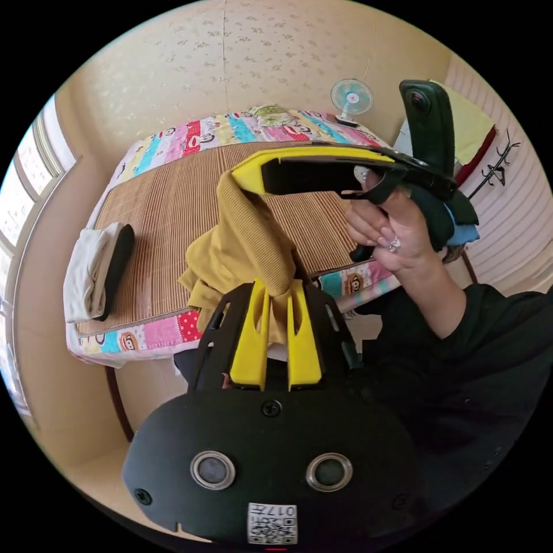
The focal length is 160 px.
the spot at pixel x=215, y=211 distance from viewpoint: 51 cm
excess range of the spot at pixel x=236, y=148 relative to the spot at pixel x=347, y=286: 24 cm
the spot at pixel x=378, y=284 depth estimate: 51 cm
farther item, the spot at pixel x=389, y=308 vs the spot at pixel x=181, y=359: The spot at pixel x=389, y=308
line length the spot at pixel x=236, y=148 to the spot at pixel x=156, y=346: 102 cm
the spot at pixel x=389, y=308 to the spot at pixel x=378, y=284 dist: 14 cm
the spot at pixel x=156, y=346 depth from viewpoint: 37 cm
est. distance the spot at pixel x=347, y=286 to the spot at pixel x=215, y=211: 51 cm
